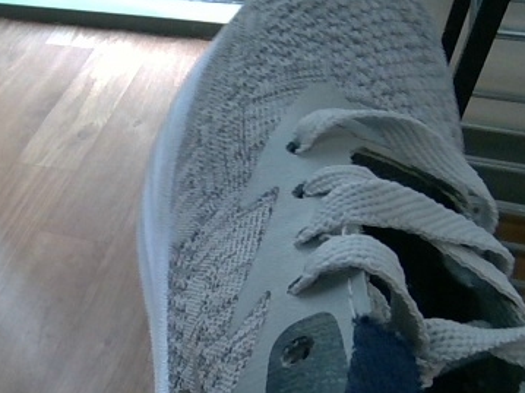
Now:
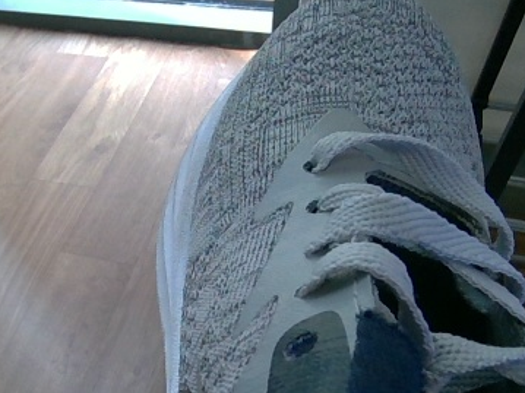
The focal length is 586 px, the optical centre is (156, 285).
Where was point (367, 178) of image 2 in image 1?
moved
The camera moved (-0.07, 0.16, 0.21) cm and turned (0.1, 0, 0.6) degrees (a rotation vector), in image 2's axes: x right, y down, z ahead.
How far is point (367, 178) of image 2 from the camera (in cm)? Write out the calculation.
Match in image 1: it moved, so can't triangulate
Depth ≈ 10.9 cm
